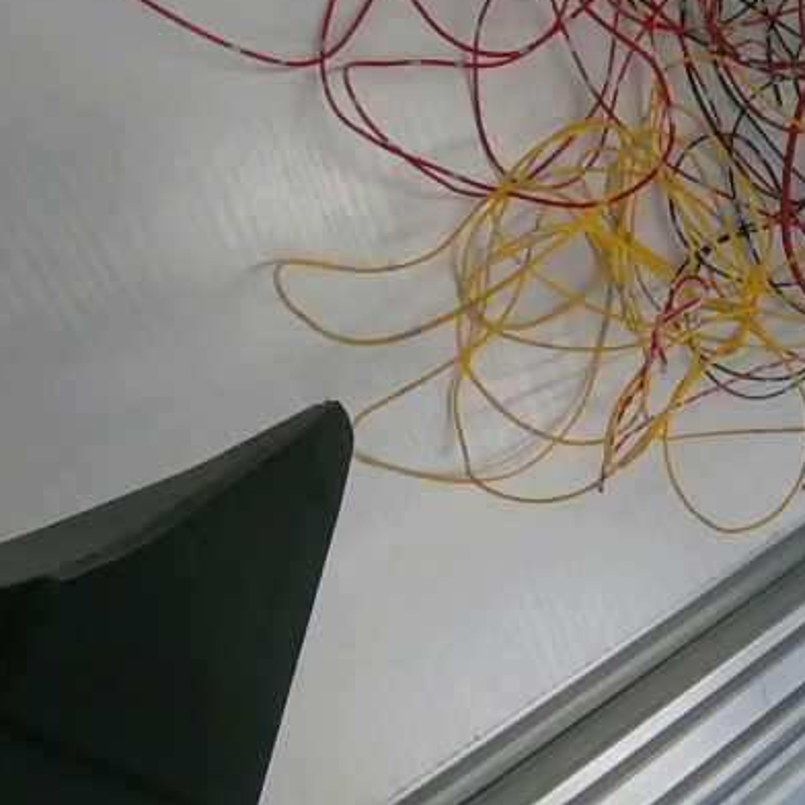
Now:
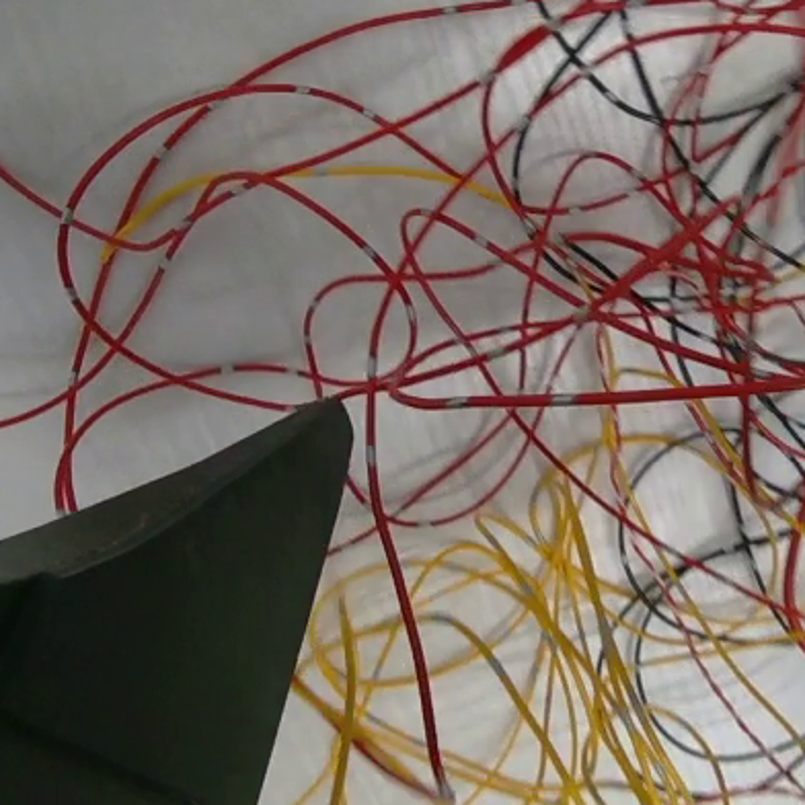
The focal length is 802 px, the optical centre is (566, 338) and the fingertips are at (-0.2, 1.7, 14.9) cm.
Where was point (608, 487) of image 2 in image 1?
[660, 164]
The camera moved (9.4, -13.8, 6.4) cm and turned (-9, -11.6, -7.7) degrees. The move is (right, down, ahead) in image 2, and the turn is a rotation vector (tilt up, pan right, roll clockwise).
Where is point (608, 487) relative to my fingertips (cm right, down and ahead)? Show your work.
In image 1: (660, 164)
Lens distortion: small
Corrected for the turn = (660, 164) rotated by (9, 11.6, 7.7) degrees = (874, 41)
Parallax in y = 41 - 487 = -446 px
Pixels from centre = 41 - 338 = -297 px
Depth = (focal length × move down - pixels from centre × move ahead) / parallax = (802 × (-13.8) - (-297) × 6.4) / (-446) = (-11067.6 - (-1900.8)) / (-446) = -9166.8 / (-446) = 20.6 cm
Right of the camera = (x - centre x) × depth / focal length = (608 - 566) × 20.6 / 802 = 1.1 cm
Down from the camera = (y - centre y) × depth / focal length = (487 - 338) × 20.6 / 802 = 3.8 cm
From the fingertips = (right, down, depth) - fingertips = (1.1, 3.8, 20.6) - (-0.2, 1.7, 14.9) = (1.3, 2.1, 5.7) cm
Between the fingers? no
